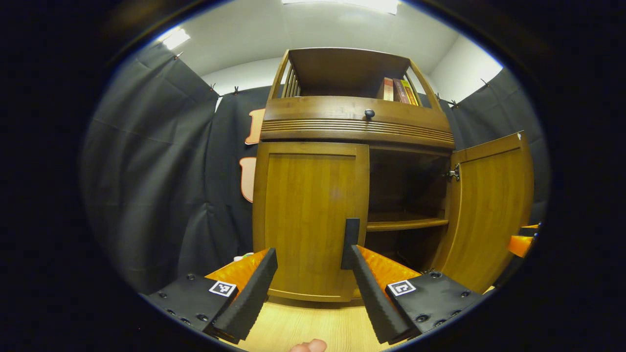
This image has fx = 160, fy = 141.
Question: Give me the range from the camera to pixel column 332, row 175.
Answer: 38.2 cm.

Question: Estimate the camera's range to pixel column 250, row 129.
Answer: 96.4 cm.

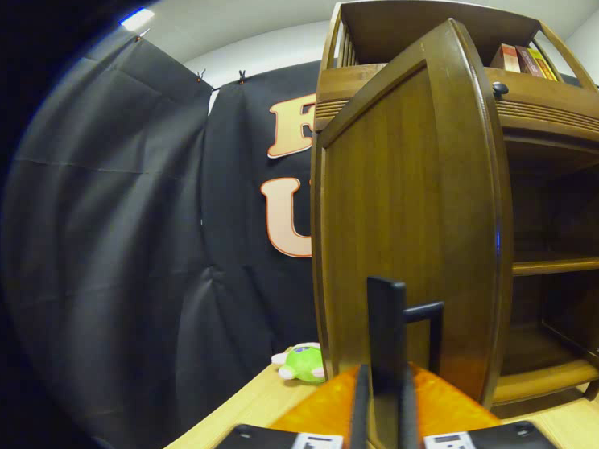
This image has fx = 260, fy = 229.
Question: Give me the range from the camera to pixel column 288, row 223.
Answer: 92.3 cm.

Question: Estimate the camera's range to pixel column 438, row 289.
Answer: 13.0 cm.

